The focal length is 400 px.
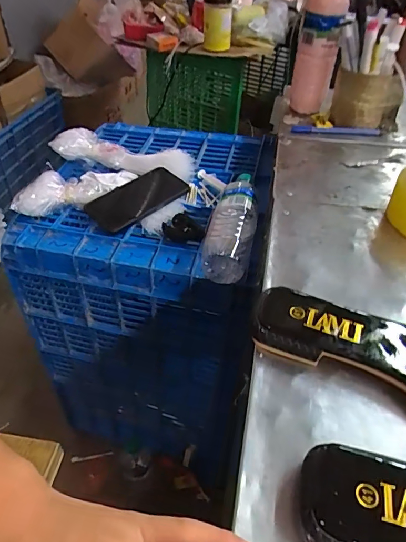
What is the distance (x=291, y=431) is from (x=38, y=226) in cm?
50.3

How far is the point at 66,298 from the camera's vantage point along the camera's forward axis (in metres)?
0.66

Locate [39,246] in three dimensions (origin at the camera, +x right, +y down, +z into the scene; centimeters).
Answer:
(-24.3, -3.7, 59.3)

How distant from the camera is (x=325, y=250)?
435mm

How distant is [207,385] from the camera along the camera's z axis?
2.453 feet

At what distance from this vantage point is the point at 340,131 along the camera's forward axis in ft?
2.12

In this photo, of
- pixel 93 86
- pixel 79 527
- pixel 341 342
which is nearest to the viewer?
pixel 79 527

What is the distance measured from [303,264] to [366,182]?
203 millimetres

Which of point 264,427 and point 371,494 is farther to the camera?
point 264,427

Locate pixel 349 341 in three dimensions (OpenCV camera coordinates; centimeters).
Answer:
(11.8, 5.6, 32.0)

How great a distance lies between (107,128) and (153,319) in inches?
19.43

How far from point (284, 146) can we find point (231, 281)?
0.25 metres

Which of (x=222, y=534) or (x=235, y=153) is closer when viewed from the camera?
(x=222, y=534)

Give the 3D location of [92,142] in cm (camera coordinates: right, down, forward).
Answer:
(-21.1, -24.5, 75.7)

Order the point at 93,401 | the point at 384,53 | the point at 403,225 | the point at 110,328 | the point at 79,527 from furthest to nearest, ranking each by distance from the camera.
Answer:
the point at 93,401
the point at 110,328
the point at 384,53
the point at 403,225
the point at 79,527

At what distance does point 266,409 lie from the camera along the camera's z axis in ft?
0.97

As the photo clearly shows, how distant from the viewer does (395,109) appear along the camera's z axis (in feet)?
2.12

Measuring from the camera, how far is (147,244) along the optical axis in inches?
23.88

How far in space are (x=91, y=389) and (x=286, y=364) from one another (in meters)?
0.62

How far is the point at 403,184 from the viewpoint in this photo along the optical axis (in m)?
0.47

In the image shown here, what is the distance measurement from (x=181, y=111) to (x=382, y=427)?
64.25 inches

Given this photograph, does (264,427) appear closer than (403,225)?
Yes

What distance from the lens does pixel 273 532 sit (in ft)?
0.80
